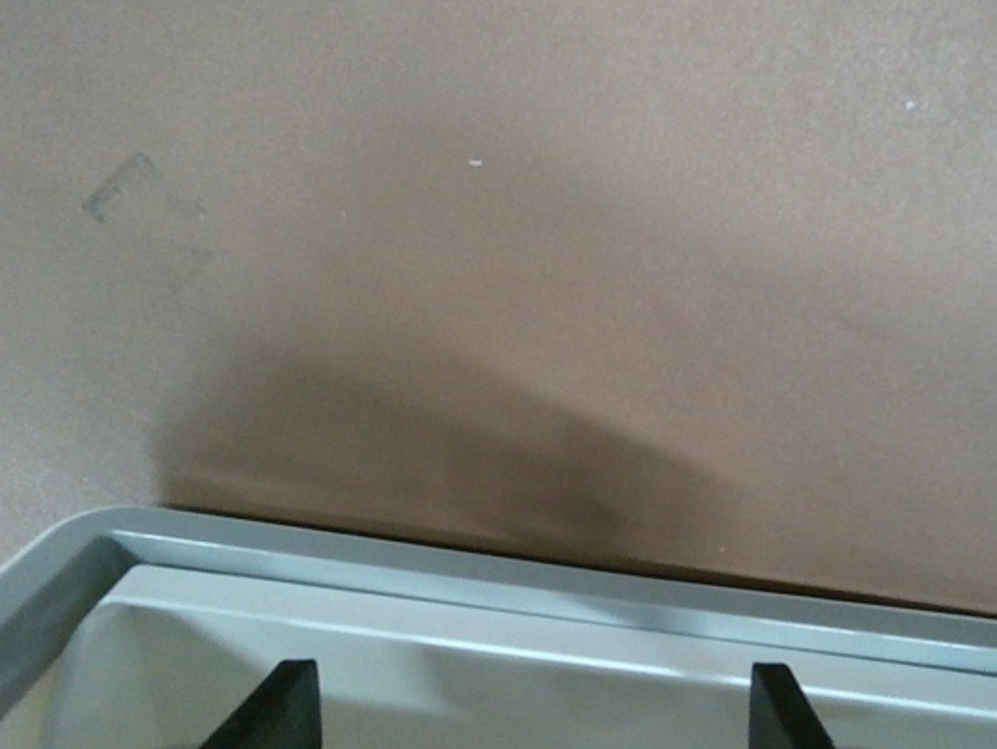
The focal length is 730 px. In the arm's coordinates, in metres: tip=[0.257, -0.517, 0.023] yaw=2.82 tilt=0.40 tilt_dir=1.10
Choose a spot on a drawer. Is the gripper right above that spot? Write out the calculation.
Drawer: at (635, 600)
Spot straight below the gripper: (539, 688)
Error right in the picture ≈ 0.022 m
Error up in the picture ≈ 0.016 m
Picture right, in the arm's axes = (cos(yaw), sin(yaw)) = (cos(2.82), sin(2.82)) = (-0.949, 0.316)
Picture up, in the arm's axes = (-sin(yaw), cos(yaw)) = (-0.316, -0.949)
Move = error right × picture right + error up × picture up = 0.022 × (-0.949, 0.316) + 0.016 × (-0.316, -0.949) = (-0.026, -0.008) m
Goal = tip + move = (0.257, -0.517) + (-0.026, -0.008) = (0.231, -0.525) m
Length of the move = √((-0.026)² + (-0.008)²) = 0.027 m
Lined up (within 0.02 m)? 0.027 ≥ 0.02, so no
